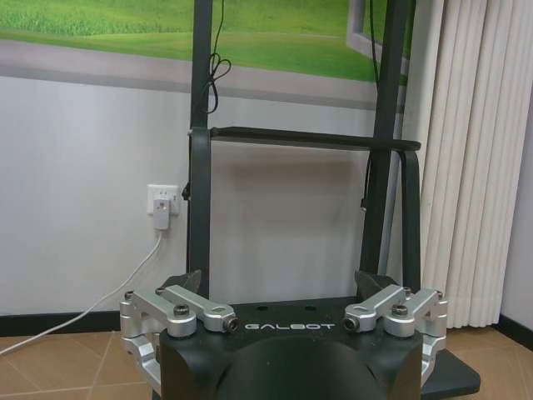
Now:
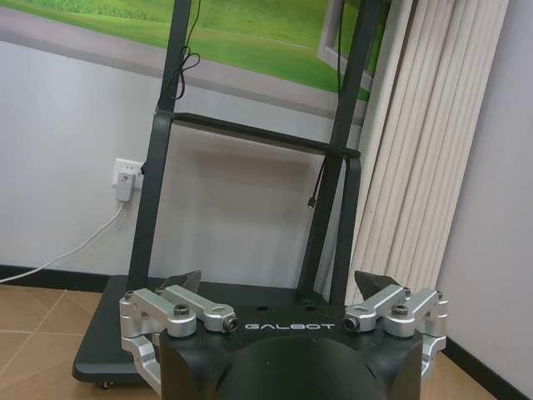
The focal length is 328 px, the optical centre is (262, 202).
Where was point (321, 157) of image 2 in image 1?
[366, 152]
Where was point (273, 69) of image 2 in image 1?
[302, 65]
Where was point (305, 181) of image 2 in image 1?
[348, 180]
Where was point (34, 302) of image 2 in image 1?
[85, 350]
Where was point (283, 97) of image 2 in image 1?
[315, 94]
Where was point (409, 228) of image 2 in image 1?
[470, 217]
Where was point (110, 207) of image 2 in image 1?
[149, 237]
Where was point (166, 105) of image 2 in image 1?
[198, 121]
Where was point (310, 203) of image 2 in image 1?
[362, 205]
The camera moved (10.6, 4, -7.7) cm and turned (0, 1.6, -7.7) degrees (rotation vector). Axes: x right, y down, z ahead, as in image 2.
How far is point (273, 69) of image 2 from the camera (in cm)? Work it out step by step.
In image 1: (302, 65)
Lens distortion: small
Corrected for the turn = (302, 65) rotated by (0, -1.6, 7.7) degrees = (311, 71)
Shift in x = 311 − 273 = 38 px
Pixels from centre = 311 − 262 = 49 px
Depth = (focal length × move right − pixels from centre × move ahead) / shift = (328 × 10.6 − 49 × (-7.7)) / 38 = (3476.8 − (-377.3)) / 38 = 3854.1 / 38 = 101.4 cm
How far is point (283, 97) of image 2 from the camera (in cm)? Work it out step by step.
In image 1: (315, 94)
Lens distortion: small
Corrected for the turn = (315, 94) rotated by (0, -1.6, 7.7) degrees = (320, 102)
Shift in x = 320 − 283 = 37 px
Pixels from centre = 320 − 262 = 58 px
Depth = (focal length × move right − pixels from centre × move ahead) / shift = (328 × 10.6 − 58 × (-7.7)) / 37 = (3476.8 − (-446.6)) / 37 = 3923.4 / 37 = 106.0 cm
